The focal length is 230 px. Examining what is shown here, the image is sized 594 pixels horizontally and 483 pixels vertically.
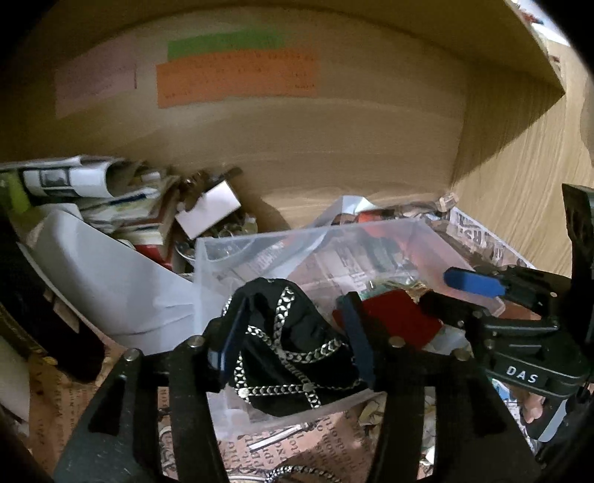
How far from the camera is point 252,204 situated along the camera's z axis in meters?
0.329

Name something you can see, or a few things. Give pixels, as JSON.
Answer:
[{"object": "clear plastic box", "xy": [390, 242]}]

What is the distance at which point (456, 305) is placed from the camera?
118mm

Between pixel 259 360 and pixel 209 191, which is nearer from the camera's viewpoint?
pixel 259 360

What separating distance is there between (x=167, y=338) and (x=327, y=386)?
15.6cm

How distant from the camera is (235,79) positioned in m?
0.220

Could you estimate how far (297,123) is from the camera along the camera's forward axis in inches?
10.83

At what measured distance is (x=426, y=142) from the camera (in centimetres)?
33.5

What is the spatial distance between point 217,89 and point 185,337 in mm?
279

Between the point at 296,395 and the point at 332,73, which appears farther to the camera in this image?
the point at 332,73

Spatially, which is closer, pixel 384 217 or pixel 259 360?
pixel 259 360

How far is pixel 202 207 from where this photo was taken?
235 mm

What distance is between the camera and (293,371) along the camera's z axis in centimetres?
13.6

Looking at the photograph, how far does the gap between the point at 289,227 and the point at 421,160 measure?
27.3cm

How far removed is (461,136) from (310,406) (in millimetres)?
506

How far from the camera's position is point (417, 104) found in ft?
0.949

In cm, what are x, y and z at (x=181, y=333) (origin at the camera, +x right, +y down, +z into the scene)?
(-11.4, 9.2, 19.2)

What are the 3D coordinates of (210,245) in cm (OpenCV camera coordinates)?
(-7.8, 0.4, 19.7)
